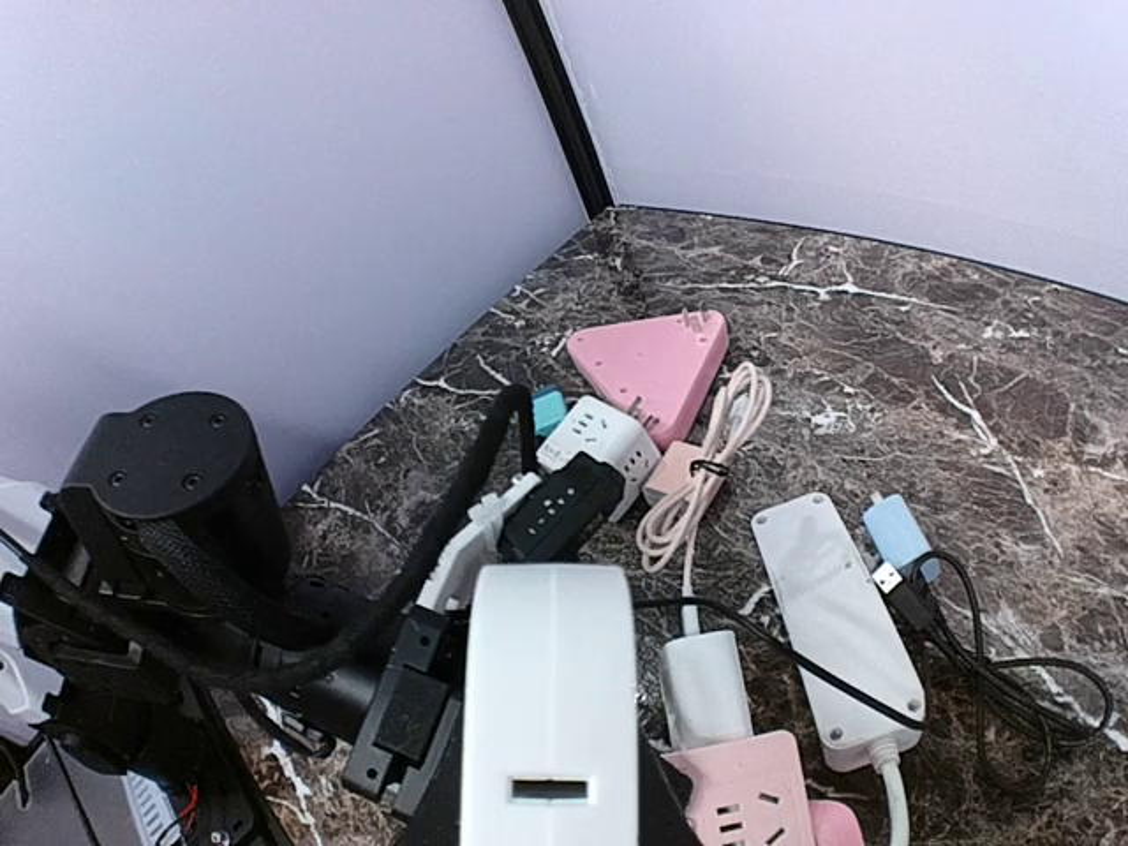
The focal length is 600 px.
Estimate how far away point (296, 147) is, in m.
0.509
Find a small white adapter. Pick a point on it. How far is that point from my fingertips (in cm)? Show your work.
Where the fingertips would meet: pixel (549, 730), depth ≈ 9.4 cm
Small white adapter: pixel (596, 430), depth ≈ 38.8 cm
Ahead = object depth - fingertip depth = 38.8 - 9.4 = 29.4 cm
Right of the fingertips ≈ 3.1 cm
Down from the fingertips ≈ -4.8 cm
Straight-line distance = √(ahead² + right² + down²) = √(29.4² + 3.1² + (-4.8)²) = 30.0 cm
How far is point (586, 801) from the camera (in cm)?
4.8
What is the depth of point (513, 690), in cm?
5.4
